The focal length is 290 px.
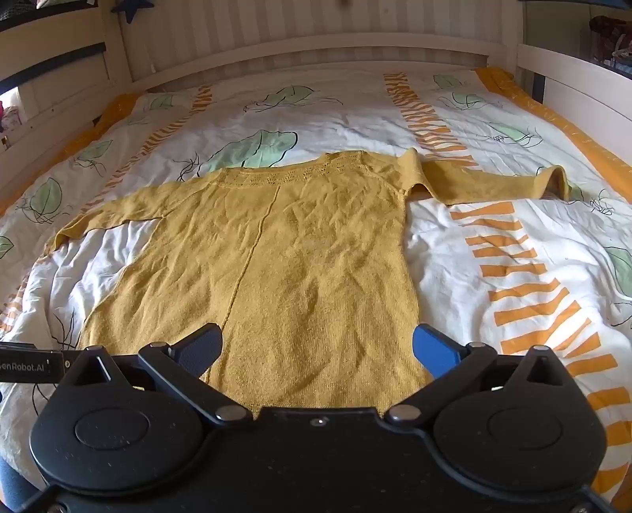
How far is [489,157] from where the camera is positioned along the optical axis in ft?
1.585

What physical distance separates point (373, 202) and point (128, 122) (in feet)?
3.518

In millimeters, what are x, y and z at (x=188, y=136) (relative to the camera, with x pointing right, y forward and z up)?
(-411, 805, 378)

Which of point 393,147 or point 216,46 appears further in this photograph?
point 216,46

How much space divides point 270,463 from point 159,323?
0.301 m

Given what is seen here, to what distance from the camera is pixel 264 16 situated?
3.151 ft

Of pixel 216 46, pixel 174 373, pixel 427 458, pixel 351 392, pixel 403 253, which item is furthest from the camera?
pixel 216 46

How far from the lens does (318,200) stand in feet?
1.380

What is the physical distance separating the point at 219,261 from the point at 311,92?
0.868m

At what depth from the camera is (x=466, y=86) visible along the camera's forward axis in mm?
892

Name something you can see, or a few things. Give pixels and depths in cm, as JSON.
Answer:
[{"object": "white wooden headboard", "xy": [316, 51], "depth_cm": 107.2}, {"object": "white duvet", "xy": [454, 244], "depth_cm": 32.3}]

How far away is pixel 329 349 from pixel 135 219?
1.442 ft

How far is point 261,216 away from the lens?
1.367ft

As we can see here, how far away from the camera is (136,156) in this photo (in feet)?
2.528

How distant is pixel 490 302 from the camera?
0.845 feet

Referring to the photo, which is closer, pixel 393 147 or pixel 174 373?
pixel 174 373

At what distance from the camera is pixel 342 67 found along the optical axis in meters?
1.085

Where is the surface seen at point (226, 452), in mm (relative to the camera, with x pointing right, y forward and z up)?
(-17, 44, -37)
